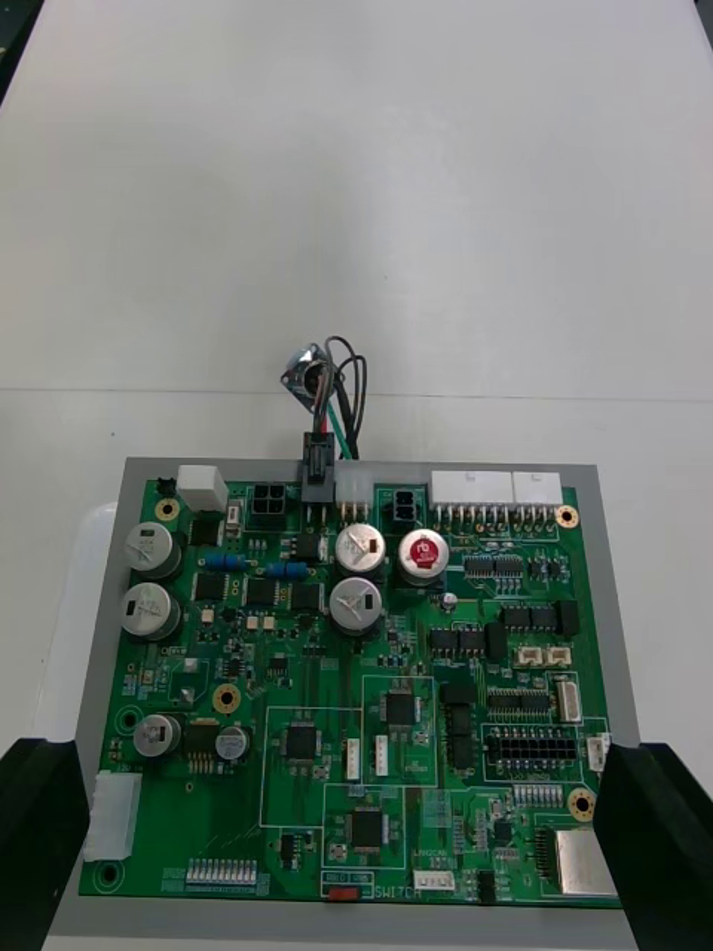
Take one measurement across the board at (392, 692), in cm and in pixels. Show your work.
True size ≈ 17.2 cm
Edges: (112, 687), (604, 697)
Apparent size = √((604 - 112)² + (697 - 687)²) = 492 px
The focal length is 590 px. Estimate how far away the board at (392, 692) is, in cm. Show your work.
Distance from the camera = focal length · true size / apparent size = 590 · 17.2 / 492 = 20.6 cm
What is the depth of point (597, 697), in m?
0.202
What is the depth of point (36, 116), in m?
0.558
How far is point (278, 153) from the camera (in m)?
0.534
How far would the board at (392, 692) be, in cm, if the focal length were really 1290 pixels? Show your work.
Distance from the camera = focal length · true size / apparent size = 1290 · 17.2 / 492 = 45.1 cm
